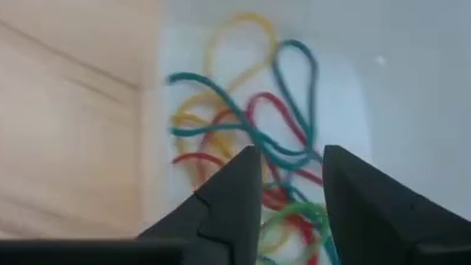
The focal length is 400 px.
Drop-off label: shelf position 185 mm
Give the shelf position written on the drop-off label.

The shelf position is 185 mm.

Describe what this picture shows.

A dark gripper is positioned over a tangle of colorful cord-like strands lying on a pale surface, with a blurry beige area on the left.

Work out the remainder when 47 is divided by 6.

The remainder is 5.

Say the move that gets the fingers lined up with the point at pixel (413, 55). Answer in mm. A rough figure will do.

71 millimetres right, 3 millimetres up

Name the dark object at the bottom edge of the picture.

The gripper's fingers

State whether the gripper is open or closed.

The gripper is open.

